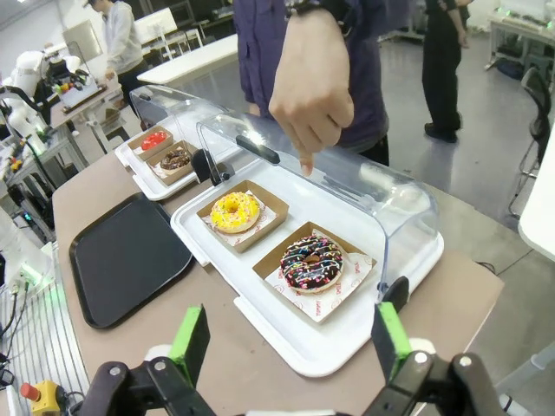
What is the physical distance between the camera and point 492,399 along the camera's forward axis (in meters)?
0.065

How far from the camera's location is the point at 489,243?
1.205 meters

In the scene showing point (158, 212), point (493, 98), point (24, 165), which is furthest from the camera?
point (493, 98)

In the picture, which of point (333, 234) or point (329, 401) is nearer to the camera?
point (329, 401)

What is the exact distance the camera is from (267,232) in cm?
55.7

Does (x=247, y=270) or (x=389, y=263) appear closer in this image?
(x=389, y=263)

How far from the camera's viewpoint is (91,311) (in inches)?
21.13

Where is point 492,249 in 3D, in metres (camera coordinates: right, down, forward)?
(0.989, 0.141, 1.184)

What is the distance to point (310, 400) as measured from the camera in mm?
347

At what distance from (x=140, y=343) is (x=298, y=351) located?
0.869 ft

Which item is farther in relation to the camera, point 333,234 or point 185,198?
point 185,198

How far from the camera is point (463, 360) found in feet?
0.268

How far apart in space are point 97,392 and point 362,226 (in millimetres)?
483

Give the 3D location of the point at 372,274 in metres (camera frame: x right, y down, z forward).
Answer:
(0.146, 0.083, 0.443)

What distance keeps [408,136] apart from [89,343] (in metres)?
2.162

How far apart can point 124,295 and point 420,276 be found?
508mm

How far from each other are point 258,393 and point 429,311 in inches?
9.91

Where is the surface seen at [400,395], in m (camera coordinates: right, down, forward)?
(0.036, 0.050, 0.075)

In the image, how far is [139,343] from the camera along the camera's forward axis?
466 millimetres

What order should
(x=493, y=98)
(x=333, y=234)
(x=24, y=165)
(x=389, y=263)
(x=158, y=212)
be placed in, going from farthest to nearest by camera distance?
(x=493, y=98), (x=24, y=165), (x=158, y=212), (x=333, y=234), (x=389, y=263)

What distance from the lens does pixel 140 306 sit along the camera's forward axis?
1.719ft

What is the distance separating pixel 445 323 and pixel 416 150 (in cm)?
178.5

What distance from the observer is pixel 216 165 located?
2.179 ft
